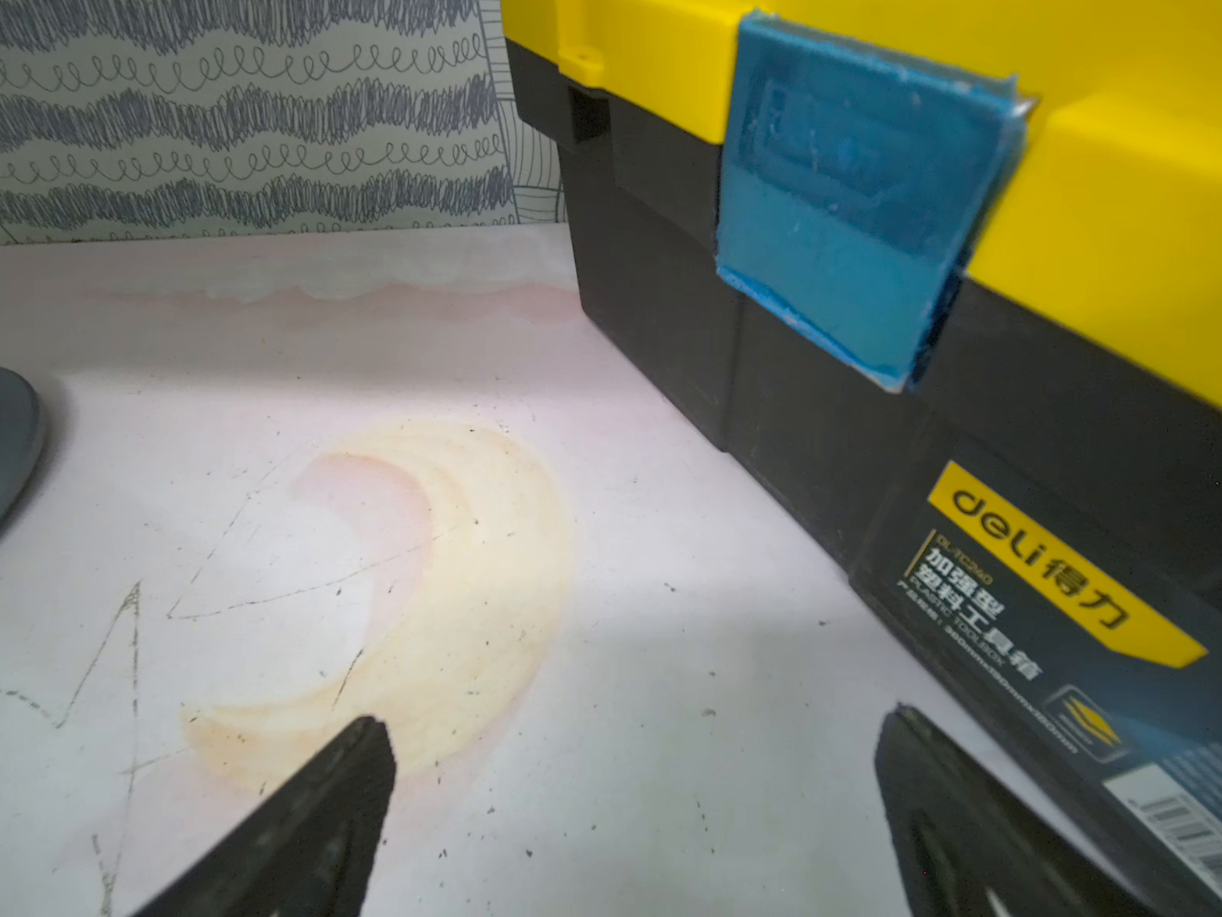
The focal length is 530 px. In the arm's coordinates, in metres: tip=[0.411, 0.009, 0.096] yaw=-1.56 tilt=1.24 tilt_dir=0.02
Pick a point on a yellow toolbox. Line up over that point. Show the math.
Yellow toolbox: pixel (1102, 182)
Spot straight below the gripper: (636, 836)
Gap right in the picture: about 0.066 m
Gap up in the picture: about 0.044 m
Picture right, in the arm's axes = (cos(yaw), sin(yaw)) = (cos(-1.56), sin(-1.56)) = (0.011, -1.000)
Picture up, in the arm's axes = (-sin(yaw), cos(yaw)) = (1.000, 0.011)
Move = gap right * picture right + gap up * picture up = 0.066 * (0.011, -1.000) + 0.044 * (1.000, 0.011) = (0.045, -0.066) m
Goal = tip + move = (0.411, 0.009) + (0.045, -0.066) = (0.456, -0.057) m
Distance to move = sqrt(0.045^2 + (-0.066)^2) = 0.080 m
Lined up before moving (within 0.02 m)? 0.080 >= 0.02, so no
